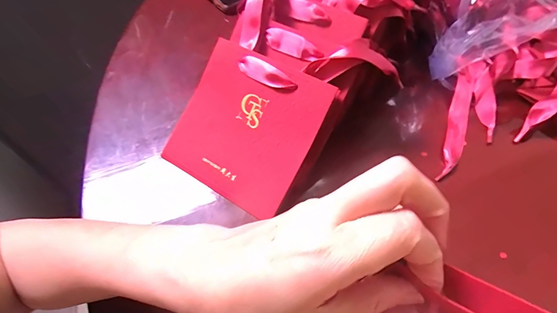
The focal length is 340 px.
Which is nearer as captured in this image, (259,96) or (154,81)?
(259,96)

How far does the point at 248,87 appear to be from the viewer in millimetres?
336

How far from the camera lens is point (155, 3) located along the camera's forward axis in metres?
0.506

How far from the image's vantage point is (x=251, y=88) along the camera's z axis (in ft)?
1.100

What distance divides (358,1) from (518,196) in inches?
9.75

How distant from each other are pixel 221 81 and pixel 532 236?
328 millimetres

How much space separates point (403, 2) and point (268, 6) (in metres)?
0.141

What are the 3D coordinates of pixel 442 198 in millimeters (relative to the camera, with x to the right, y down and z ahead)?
(71, 18, 147)

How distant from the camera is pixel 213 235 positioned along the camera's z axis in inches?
7.21

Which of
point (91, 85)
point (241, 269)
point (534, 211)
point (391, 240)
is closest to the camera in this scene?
point (391, 240)

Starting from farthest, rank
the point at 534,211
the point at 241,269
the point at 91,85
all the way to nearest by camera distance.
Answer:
1. the point at 91,85
2. the point at 534,211
3. the point at 241,269

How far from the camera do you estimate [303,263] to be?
134 mm

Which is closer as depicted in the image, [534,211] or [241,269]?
[241,269]

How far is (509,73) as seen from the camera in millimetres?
381

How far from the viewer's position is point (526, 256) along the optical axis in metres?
0.300

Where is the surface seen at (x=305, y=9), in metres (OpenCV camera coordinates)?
(0.028, -0.152, 0.353)

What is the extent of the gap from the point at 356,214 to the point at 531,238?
0.264 metres

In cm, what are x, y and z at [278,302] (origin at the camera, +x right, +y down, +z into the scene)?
(0.0, 6.0, 13.9)

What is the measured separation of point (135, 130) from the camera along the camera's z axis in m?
0.383

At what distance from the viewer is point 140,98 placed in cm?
40.8

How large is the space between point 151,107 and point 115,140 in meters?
0.057

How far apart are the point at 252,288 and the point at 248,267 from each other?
1.0 centimetres
